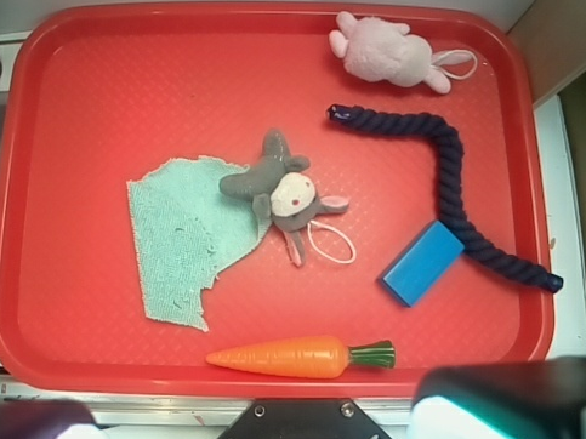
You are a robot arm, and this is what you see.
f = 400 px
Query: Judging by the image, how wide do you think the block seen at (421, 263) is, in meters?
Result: Best guess: 0.031 meters.
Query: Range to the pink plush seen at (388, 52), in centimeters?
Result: The camera is 28.2 centimeters from the pink plush seen at (388, 52).
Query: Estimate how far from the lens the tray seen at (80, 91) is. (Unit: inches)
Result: It's about 12.2 inches away.
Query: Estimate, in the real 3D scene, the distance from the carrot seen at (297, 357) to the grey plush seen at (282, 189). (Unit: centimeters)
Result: About 11.2 centimeters apart.
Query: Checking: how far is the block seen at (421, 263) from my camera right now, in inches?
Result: Roughly 11.2 inches from the viewpoint.
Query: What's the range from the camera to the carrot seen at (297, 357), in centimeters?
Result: 26.8 centimeters, roughly.
